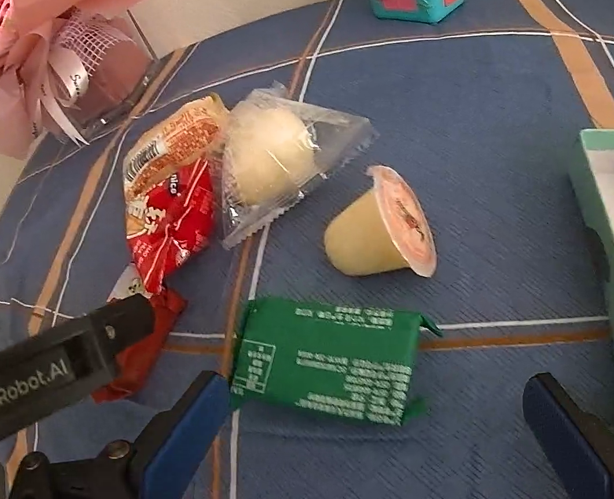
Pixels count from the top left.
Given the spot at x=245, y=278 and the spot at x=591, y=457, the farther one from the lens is the spot at x=245, y=278.
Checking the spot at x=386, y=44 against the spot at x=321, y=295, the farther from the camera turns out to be the spot at x=386, y=44.
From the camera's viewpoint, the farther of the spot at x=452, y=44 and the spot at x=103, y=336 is the spot at x=452, y=44.
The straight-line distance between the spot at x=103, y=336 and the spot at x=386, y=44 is 26.8 cm.
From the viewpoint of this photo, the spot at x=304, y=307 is 13.1 cm away.
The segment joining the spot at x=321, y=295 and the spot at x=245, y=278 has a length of 4.4 cm.
